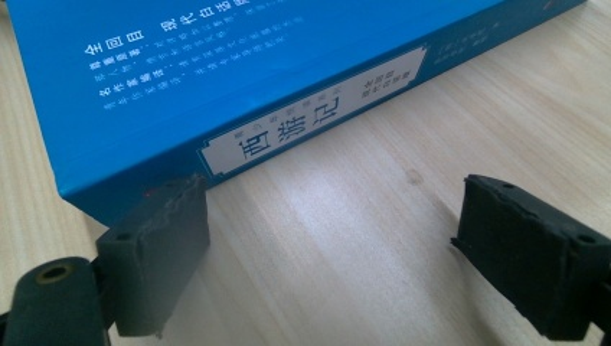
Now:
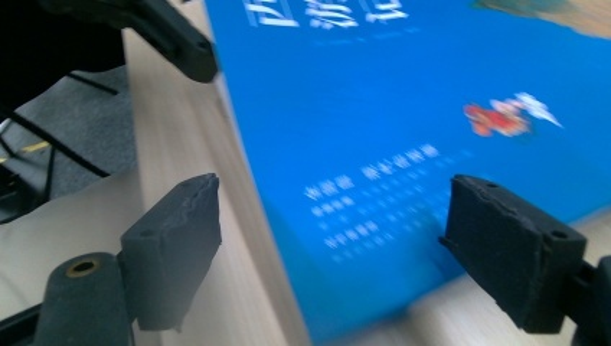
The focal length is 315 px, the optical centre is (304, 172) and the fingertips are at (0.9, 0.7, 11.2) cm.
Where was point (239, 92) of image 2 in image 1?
out of view
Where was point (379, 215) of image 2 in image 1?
[171, 63]
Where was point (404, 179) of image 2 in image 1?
[206, 28]
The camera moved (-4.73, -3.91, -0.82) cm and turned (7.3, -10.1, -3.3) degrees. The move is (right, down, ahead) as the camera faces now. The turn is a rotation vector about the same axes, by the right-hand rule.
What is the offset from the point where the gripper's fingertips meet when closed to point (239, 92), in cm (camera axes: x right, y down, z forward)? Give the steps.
Same point in image 1: out of view, so can't triangulate
Depth by eye ≈ 13.0 cm
Right of the camera = (x - centre x) × depth / focal length = (239 - 304) × 13.0 / 315 = -2.7 cm
Down from the camera = (y - centre y) × depth / focal length = (92 - 172) × 13.0 / 315 = -3.3 cm
Offset = (right, down, depth) - fingertips = (-2.7, -3.3, 13.0) - (0.9, 0.7, 11.2) = (-3.6, -4.0, 1.8) cm
Between the fingers? no
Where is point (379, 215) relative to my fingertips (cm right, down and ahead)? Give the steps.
Same point in image 1: (171, 63)
Lens distortion: small
With the camera's turn undone = (171, 63) rotated by (-7.3, 10.1, 3.3) degrees = (241, 106)
Disparity in x = 241 - 379 = -138 px
Pixels from centre = 241 - 304 = -63 px
Depth = (focal length × move right - pixels from centre × move ahead) / disparity = (315 × (-4.73) - (-63) × (-0.82)) / (-138) = (-1489.95 - 51.66) / (-138) = -1541.61 / (-138) = 11.2 cm
Right of the camera = (x - centre x) × depth / focal length = (379 - 304) × 11.2 / 315 = 2.7 cm
Down from the camera = (y - centre y) × depth / focal length = (215 - 172) × 11.2 / 315 = 1.5 cm
Offset = (right, down, depth) - fingertips = (2.7, 1.5, 11.2) - (0.9, 0.7, 11.2) = (1.8, 0.8, 0.0) cm
Between the fingers? yes
